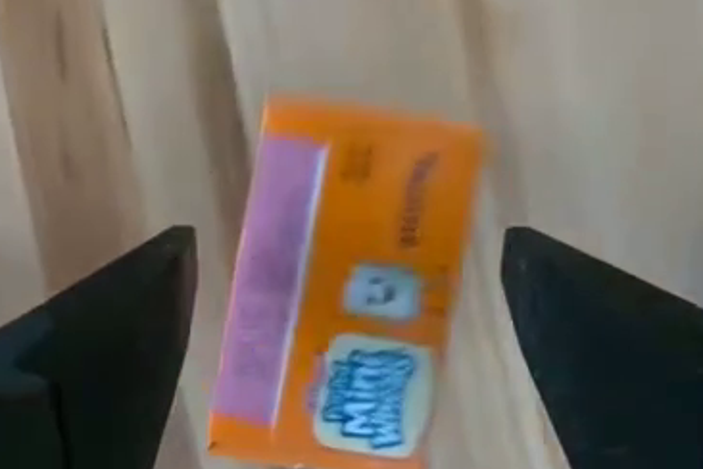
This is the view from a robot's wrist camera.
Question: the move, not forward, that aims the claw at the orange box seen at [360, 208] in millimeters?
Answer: right 1 millimeter and up 4 millimeters

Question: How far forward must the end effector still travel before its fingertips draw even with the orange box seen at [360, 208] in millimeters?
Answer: 12 millimeters

